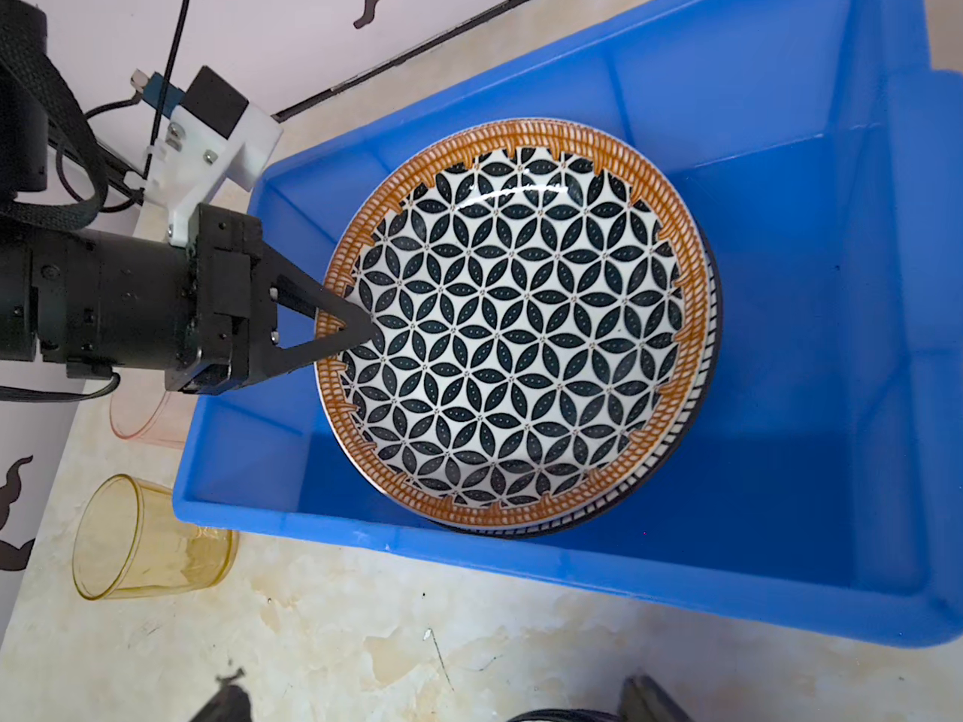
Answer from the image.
Measured from the camera, the amber tumbler located at [140, 554] is 34.6 cm away.
Aligning the TCP with the amber tumbler located at [140, 554] requires a shift to the left.
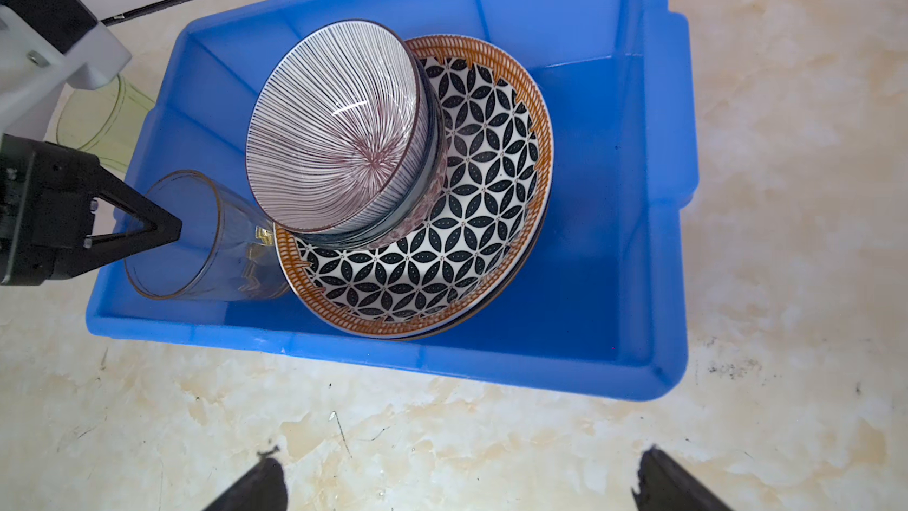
Measured from the camera, the round plate located at [398, 290] is 24.9 cm away.
Aligning the TCP with the plastic bin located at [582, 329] requires a shift to the right.
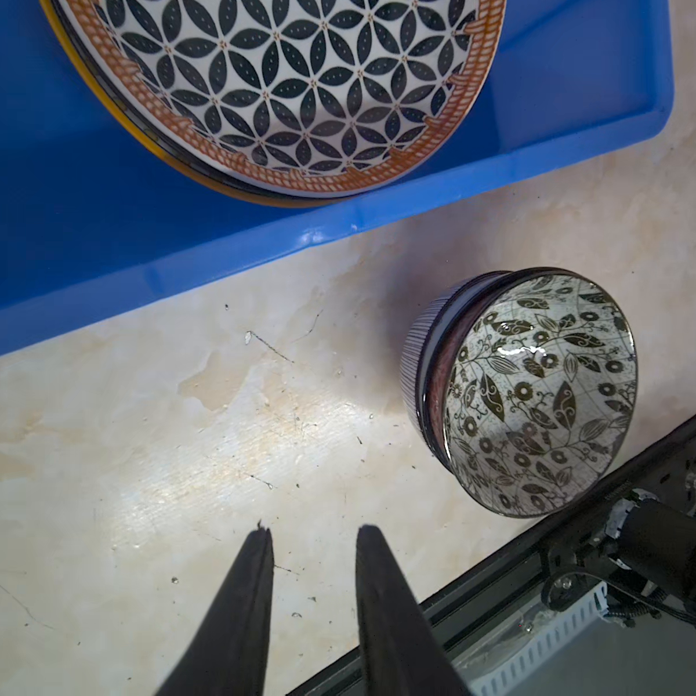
Measured from the camera, the plate located at [302, 97] is 19.6 cm away.
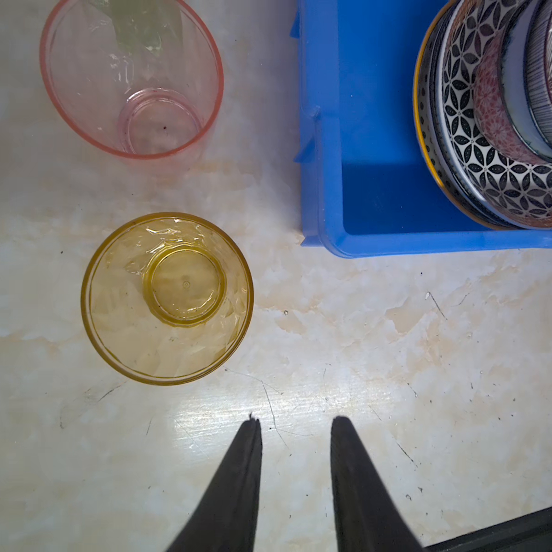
Measured from the camera, the blue plastic bin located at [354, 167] is 27.6 cm away.
